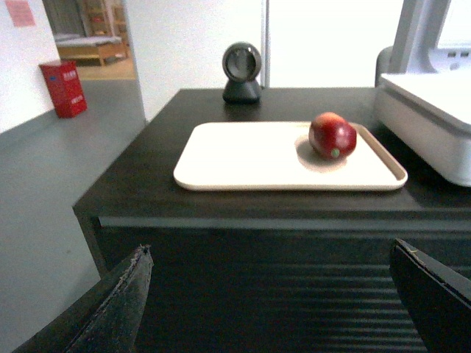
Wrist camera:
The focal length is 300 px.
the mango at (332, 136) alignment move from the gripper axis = right: 12cm; down: 8cm
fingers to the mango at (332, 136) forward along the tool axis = 31cm
